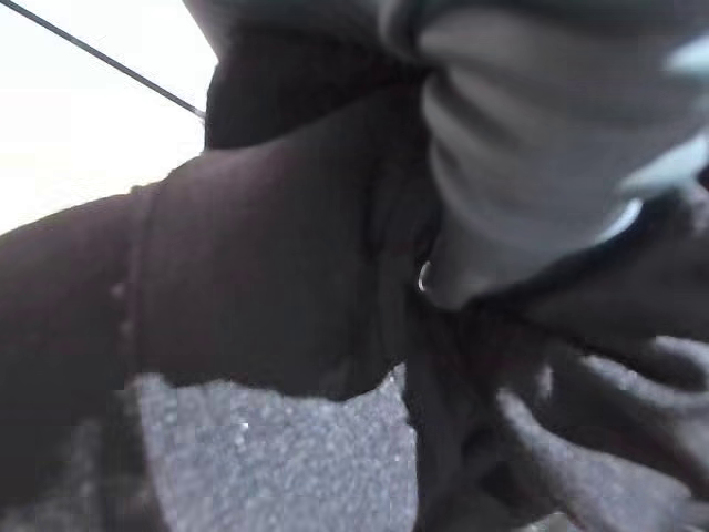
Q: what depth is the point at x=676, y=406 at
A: 7.1cm.
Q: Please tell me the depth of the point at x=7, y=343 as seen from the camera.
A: 7.4cm.
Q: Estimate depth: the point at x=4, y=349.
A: 7.5cm.
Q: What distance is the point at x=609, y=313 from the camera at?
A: 7.3cm.
